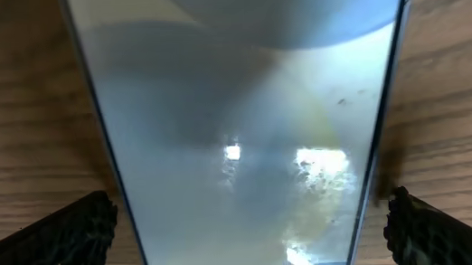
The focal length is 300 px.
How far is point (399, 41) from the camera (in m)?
0.075
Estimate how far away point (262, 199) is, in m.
0.089
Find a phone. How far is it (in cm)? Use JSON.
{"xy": [238, 37], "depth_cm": 6.6}
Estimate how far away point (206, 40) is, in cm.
6.6
